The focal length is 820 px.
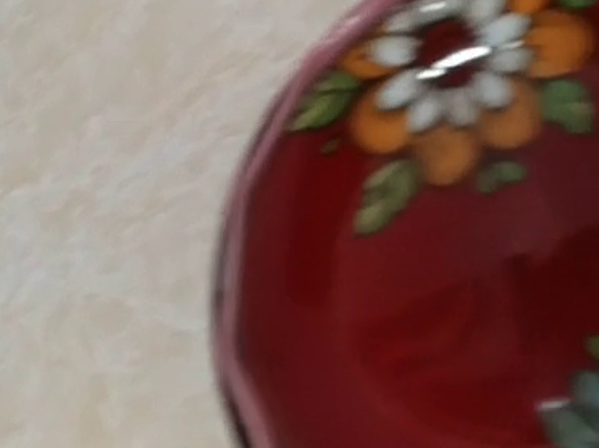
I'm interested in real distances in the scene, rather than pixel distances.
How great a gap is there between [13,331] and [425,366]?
24.4cm

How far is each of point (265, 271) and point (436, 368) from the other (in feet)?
0.20

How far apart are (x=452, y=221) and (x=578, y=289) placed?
4.1 cm

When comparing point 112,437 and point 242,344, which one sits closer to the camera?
point 242,344

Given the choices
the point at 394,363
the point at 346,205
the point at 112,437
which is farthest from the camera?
the point at 112,437

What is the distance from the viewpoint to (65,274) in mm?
377

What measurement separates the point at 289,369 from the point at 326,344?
1.3 cm

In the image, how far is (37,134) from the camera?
1.373 feet

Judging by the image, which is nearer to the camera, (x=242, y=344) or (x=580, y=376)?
(x=580, y=376)

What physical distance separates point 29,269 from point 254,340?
19.8 centimetres

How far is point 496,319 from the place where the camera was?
0.21 metres

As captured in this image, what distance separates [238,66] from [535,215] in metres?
0.18

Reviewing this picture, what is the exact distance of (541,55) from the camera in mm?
218

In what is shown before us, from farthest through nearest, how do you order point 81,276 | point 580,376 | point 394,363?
point 81,276
point 394,363
point 580,376

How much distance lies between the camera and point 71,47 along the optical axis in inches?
16.68

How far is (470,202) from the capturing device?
0.723ft

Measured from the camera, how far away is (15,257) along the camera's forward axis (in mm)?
400

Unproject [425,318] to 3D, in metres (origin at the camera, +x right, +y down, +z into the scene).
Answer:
(0.033, 0.025, 0.217)

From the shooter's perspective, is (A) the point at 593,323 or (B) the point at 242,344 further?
(B) the point at 242,344

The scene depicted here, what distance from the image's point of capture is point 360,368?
0.22m

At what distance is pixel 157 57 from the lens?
0.39 meters

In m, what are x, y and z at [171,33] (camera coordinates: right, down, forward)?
(-0.061, -0.092, 0.386)

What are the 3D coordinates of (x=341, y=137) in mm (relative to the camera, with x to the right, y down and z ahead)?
(13, -26, 246)
